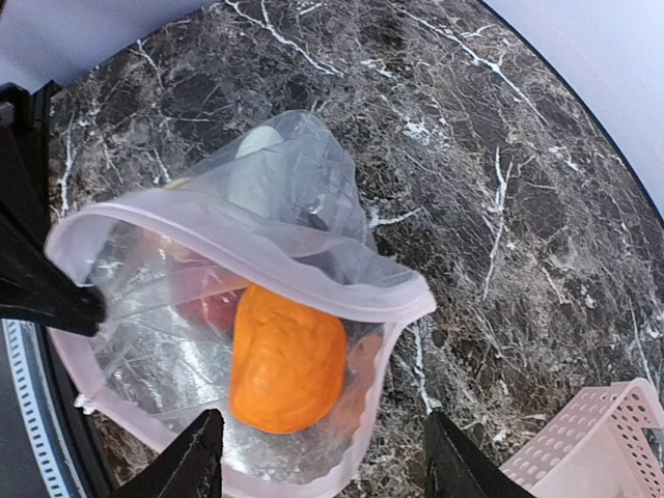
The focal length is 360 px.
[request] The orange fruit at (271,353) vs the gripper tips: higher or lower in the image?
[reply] higher
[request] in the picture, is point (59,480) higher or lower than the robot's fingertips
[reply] lower
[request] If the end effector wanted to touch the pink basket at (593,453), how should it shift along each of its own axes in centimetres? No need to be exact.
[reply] right 27 cm / down 20 cm / forward 7 cm
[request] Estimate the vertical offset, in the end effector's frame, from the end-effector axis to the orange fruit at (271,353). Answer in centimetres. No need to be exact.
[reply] down 3 cm
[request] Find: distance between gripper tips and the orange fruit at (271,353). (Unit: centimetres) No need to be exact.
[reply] 8 cm
